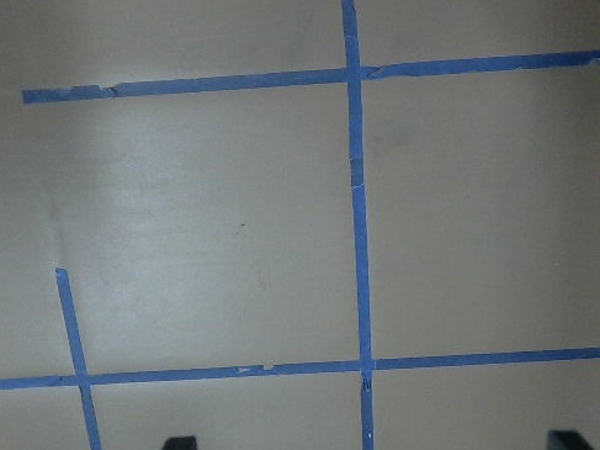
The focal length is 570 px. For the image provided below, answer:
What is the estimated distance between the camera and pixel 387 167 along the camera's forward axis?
44.1 centimetres

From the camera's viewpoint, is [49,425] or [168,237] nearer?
[168,237]

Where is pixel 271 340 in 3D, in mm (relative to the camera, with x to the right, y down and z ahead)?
(-24, 98, 483)

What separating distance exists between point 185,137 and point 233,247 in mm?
93

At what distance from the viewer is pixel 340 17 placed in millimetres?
416

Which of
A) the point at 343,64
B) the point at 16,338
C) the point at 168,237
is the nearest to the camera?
the point at 343,64

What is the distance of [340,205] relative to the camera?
45.0 cm

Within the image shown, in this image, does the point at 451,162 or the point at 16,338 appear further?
the point at 16,338

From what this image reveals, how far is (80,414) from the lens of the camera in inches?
20.11

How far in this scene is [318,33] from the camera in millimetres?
419

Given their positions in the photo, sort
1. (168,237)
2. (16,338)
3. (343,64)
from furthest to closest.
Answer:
(16,338), (168,237), (343,64)

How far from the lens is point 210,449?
513mm

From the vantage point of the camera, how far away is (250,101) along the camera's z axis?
1.425 feet

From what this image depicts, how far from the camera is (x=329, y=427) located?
501 millimetres

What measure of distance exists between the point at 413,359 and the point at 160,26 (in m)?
0.33

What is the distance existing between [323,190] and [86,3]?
0.716ft

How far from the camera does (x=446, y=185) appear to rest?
442mm

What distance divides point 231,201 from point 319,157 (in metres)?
0.08

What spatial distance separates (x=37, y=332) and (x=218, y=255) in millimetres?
171

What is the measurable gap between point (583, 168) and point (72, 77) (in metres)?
0.39

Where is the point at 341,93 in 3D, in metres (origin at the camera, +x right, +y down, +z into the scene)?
(0.031, -0.098, 0.429)

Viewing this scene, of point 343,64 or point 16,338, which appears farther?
point 16,338

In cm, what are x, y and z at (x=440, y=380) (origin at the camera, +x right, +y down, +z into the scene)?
(12.1, 13.3, 48.4)
